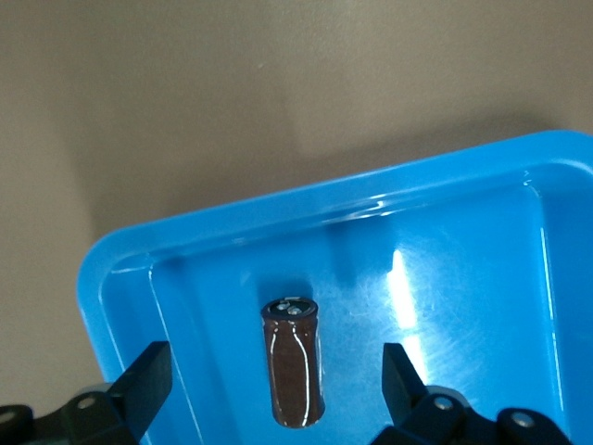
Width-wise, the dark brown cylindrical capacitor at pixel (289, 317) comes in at 25 mm.
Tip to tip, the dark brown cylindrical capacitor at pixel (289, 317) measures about 67 mm.
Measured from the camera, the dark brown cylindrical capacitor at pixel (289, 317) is 179 mm away.
